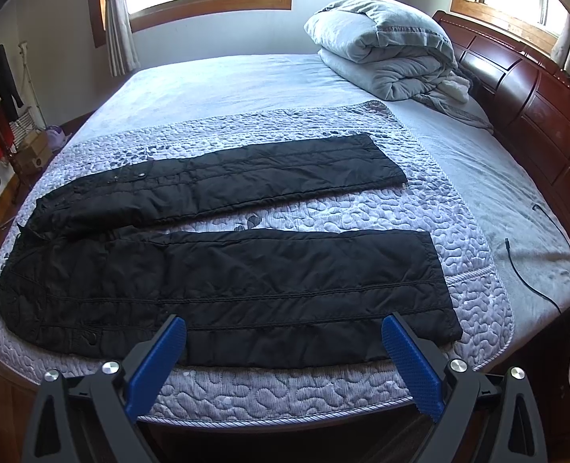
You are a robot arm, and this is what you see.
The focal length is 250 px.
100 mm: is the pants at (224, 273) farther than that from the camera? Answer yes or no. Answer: Yes
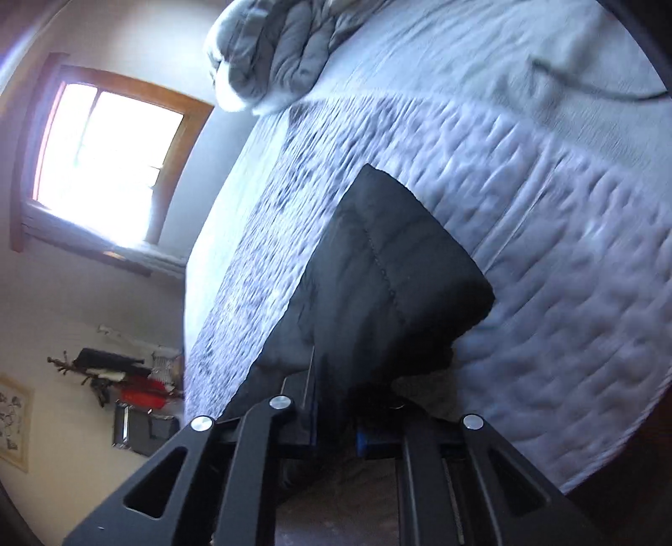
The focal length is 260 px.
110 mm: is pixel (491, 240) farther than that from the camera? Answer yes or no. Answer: Yes
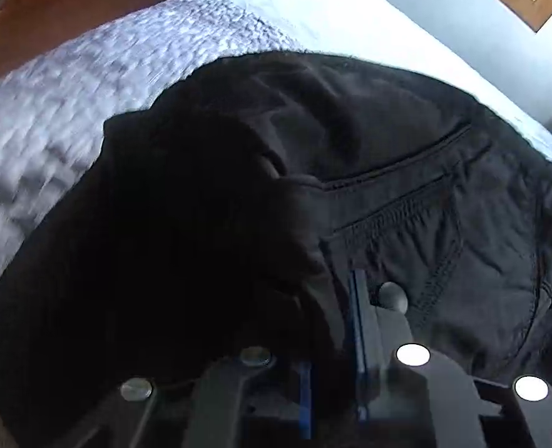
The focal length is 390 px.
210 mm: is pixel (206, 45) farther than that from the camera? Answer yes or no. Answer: Yes
